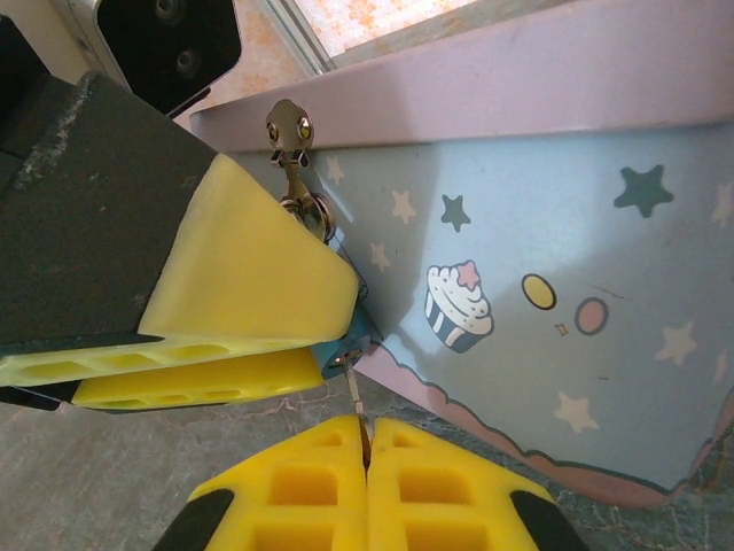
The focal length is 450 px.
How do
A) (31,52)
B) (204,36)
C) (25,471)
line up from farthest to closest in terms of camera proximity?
(25,471) > (204,36) > (31,52)

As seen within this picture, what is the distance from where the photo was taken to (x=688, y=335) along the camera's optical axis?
0.061 metres

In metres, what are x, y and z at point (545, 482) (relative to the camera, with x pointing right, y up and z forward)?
(0.056, -0.068, 0.144)

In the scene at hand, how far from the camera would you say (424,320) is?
96 mm

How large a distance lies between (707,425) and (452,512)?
4.0 centimetres

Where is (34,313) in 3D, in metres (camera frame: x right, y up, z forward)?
(-0.051, -0.006, 0.067)

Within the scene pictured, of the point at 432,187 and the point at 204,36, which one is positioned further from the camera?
the point at 204,36

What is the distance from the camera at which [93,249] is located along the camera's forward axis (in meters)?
0.073

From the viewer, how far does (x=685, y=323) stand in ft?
0.200

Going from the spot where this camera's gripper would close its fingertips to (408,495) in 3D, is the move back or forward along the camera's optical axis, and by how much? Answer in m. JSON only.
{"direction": "back", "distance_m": 0.021}

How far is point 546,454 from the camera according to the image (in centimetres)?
8.3

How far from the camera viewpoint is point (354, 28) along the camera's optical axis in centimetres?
67.8

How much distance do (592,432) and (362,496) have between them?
0.041 m

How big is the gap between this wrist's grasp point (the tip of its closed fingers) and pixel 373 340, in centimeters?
2.5

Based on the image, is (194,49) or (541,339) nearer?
(541,339)

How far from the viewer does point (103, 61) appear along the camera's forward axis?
12.2 cm

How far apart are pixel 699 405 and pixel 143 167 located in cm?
9.8

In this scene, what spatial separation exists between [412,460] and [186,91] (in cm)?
13.3

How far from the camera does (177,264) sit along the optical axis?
74mm

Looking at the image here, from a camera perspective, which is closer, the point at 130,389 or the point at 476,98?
the point at 476,98

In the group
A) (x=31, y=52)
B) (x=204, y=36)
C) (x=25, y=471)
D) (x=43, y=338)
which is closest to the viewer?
(x=43, y=338)

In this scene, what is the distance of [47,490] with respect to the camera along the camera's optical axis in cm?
31.4

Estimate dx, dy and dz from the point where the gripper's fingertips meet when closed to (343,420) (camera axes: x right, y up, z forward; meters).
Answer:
(-0.006, 0.006, -0.005)

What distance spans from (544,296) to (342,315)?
0.039 metres

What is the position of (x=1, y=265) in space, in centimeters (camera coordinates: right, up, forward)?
(-5.8, 0.1, 7.0)

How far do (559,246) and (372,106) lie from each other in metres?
0.043

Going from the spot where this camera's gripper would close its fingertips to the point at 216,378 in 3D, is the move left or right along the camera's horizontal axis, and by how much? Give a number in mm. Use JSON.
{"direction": "left", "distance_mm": 38}
